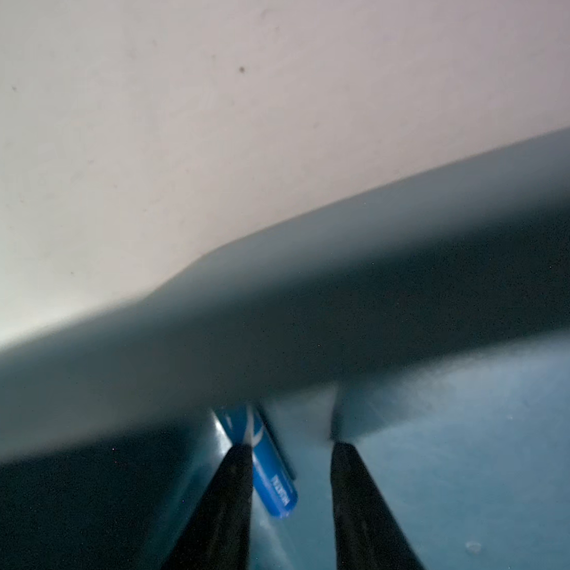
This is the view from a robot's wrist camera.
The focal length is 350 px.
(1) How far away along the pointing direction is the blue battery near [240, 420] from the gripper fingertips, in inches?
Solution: 0.3 inches or so.
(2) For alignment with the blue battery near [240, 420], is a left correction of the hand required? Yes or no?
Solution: Yes.
